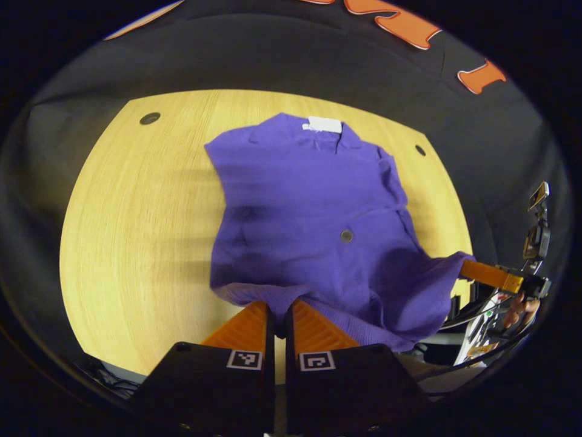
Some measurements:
Would the wooden bench at column 134, row 243 be more than 0.4m from the camera in this shot?
nope
Would the garment at column 311, row 224 be more than 0.19m from the camera in this shot?
yep
Would the spot at pixel column 364, row 162 be more than 0.3m from the camera in this shot?
yep
Would the spot at pixel column 254, row 102 be more than 0.25m from the camera in this shot?
yep
